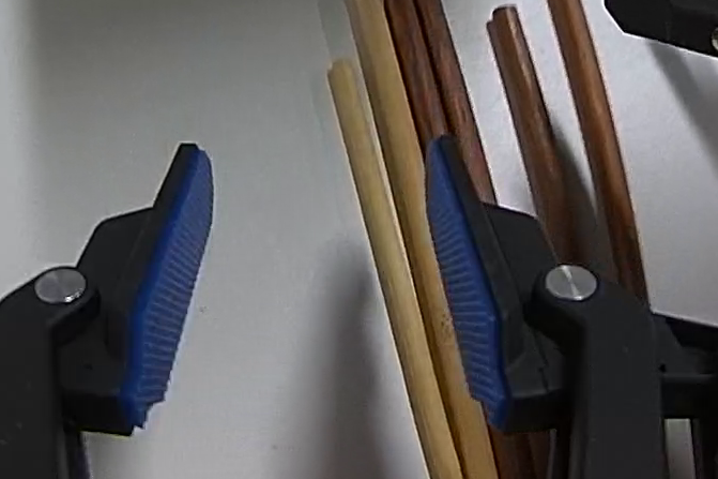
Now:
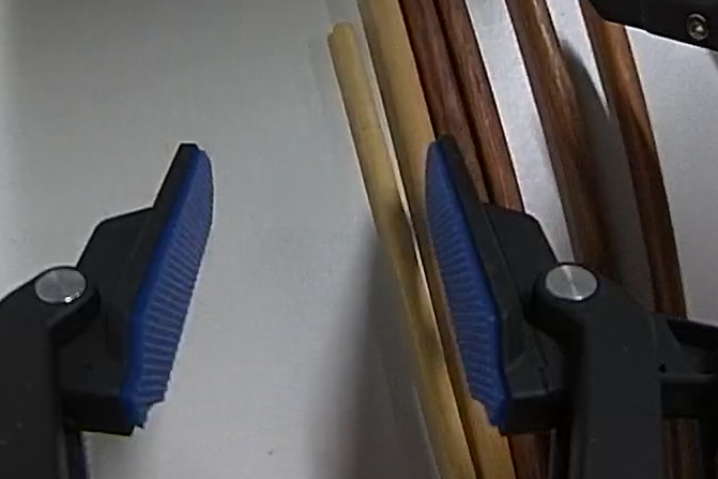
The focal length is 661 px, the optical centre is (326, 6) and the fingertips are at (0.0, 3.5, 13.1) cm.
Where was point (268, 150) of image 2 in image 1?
[269, 169]
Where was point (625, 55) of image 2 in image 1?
[599, 91]
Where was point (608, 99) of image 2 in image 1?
[581, 131]
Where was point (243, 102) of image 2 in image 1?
[245, 122]
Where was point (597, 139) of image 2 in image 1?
[570, 168]
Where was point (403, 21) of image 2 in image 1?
[396, 58]
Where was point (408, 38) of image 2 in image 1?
[400, 73]
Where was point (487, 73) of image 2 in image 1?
[472, 106]
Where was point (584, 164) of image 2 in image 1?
[558, 189]
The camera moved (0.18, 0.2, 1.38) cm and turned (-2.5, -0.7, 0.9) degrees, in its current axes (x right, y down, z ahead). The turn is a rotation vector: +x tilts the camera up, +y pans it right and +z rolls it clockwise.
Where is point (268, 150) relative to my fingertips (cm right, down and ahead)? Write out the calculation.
Same point in image 1: (269, 169)
Lens distortion: small
Without the rotation = (269, 169) rotated by (2.5, 0.7, -0.9) degrees = (280, 139)
Disparity in x = 280 - 268 = 12 px
Pixels from centre = 280 - 326 = -46 px
Depth = (focal length · move right - pixels from centre · move ahead) / disparity = (661 · 0.18 - (-46) · 1.38) / 12 = (118.98 - (-63.48)) / 12 = 182.46 / 12 = 15.2 cm
Right of the camera = (x - centre x) · depth / focal length = (268 - 326) · 15.2 / 661 = -1.3 cm
Down from the camera = (y - centre y) · depth / focal length = (150 - 6) · 15.2 / 661 = 3.3 cm
Offset = (right, down, depth) - fingertips = (-1.3, 3.3, 15.2) - (0.0, 3.5, 13.1) = (-1.3, -0.2, 2.1) cm
Between the fingers? no
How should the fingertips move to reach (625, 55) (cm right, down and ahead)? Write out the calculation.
Same point in image 1: (599, 91)
Lens distortion: too large to triangulate
Depth ≈ 14.6 cm
Right of the camera ≈ 7.2 cm
Down from the camera ≈ 1.2 cm
Offset = (right, down, depth) - fingertips = (7.2, 1.2, 14.6) - (0.0, 3.5, 13.1) = (7.2, -2.3, 1.5) cm
Between the fingers? no
